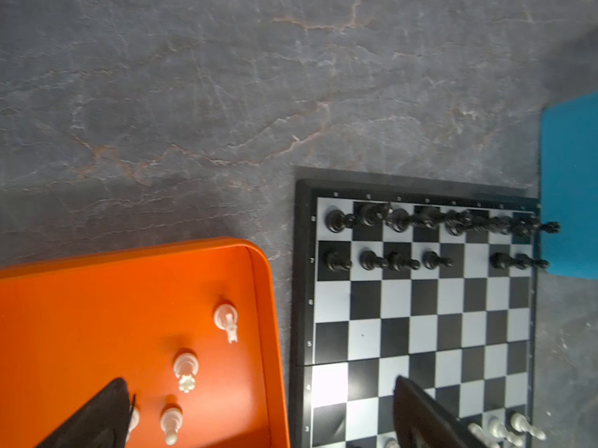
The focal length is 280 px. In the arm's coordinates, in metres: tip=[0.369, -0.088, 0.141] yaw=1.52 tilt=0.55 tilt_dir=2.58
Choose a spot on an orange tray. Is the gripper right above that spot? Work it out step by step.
Orange tray: pixel (8, 345)
Going straight down, the gripper lands at: (211, 301)
Offset right in the image ≈ -0.131 m
Offset up in the image ≈ -0.019 m
Image right, in the arm's axes = (cos(yaw), sin(yaw)) = (cos(1.52), sin(1.52)) = (0.051, 0.999)
Image up, in the arm's axes = (-sin(yaw), cos(yaw)) = (-0.999, 0.051)
Move = offset right * image right + offset up * image up = -0.131 * (0.051, 0.999) + (-0.019) * (-0.999, 0.051) = (0.012, -0.132) m
Goal = tip + move = (0.369, -0.088) + (0.012, -0.132) = (0.381, -0.220) m
Distance to move = sqrt(0.012^2 + (-0.132)^2) = 0.133 m
Lined up (within 0.02 m)? 0.133 >= 0.02, so no
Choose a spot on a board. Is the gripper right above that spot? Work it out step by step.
Board: pixel (438, 327)
Going straight down, the gripper lands at: (211, 301)
Offset right in the image ≈ 0.211 m
Offset up in the image ≈ -0.034 m
Image right, in the arm's axes = (cos(yaw), sin(yaw)) = (cos(1.52), sin(1.52)) = (0.051, 0.999)
Image up, in the arm's axes = (-sin(yaw), cos(yaw)) = (-0.999, 0.051)
Move = offset right * image right + offset up * image up = 0.211 * (0.051, 0.999) + (-0.034) * (-0.999, 0.051) = (0.045, 0.209) m
Goal = tip + move = (0.369, -0.088) + (0.045, 0.209) = (0.414, 0.121) m
Distance to move = sqrt(0.045^2 + 0.209^2) = 0.214 m
Lined up (within 0.02 m)? 0.214 >= 0.02, so no
